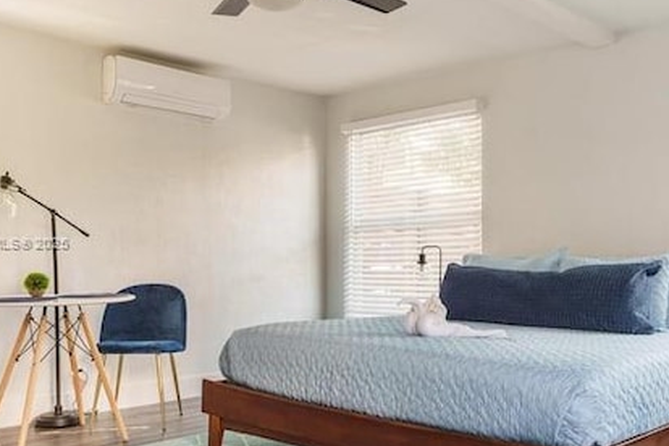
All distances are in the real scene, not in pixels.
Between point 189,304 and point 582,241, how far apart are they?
9.27ft

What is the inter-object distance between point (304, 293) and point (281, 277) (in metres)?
0.29

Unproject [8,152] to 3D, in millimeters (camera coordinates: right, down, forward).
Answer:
(-1985, -427, 4470)

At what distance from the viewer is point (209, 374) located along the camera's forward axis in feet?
17.8

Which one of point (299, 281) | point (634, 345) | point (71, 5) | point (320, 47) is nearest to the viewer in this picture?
point (634, 345)

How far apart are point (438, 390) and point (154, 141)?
10.7ft

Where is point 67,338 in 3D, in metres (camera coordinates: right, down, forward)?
(-1.61, 0.70, 4.37)

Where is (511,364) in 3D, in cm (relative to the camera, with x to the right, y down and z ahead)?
(63, 50, 250)

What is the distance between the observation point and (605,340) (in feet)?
10.0

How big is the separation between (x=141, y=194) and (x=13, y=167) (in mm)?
862

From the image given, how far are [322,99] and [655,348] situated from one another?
13.4 ft

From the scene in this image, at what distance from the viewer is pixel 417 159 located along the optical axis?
5600mm

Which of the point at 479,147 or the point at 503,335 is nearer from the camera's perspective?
the point at 503,335

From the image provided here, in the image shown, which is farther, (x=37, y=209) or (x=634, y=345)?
(x=37, y=209)

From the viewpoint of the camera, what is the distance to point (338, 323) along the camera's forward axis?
3746mm

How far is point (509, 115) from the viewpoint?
500 cm

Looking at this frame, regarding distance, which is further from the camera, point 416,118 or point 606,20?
point 416,118

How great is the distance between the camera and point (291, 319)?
19.4 feet

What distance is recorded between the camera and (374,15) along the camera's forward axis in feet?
13.7

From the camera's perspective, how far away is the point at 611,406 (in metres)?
2.32

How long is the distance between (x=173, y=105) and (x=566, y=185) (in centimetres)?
271

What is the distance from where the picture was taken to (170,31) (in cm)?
452

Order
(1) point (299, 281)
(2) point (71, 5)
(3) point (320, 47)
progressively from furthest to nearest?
(1) point (299, 281) > (3) point (320, 47) > (2) point (71, 5)
